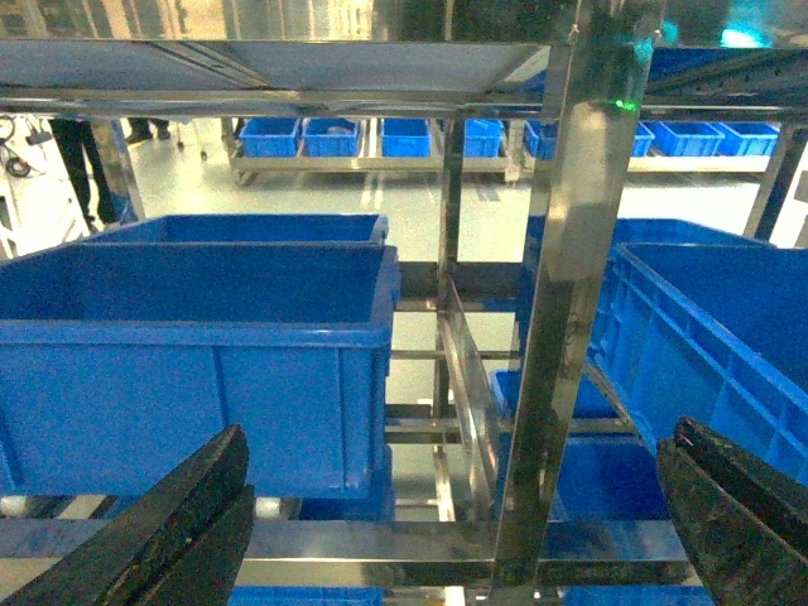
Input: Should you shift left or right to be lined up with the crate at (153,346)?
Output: left
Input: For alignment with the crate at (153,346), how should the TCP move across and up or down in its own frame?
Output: Left by 8.5 inches and down by 6.2 inches
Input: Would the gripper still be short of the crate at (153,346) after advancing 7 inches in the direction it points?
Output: Yep
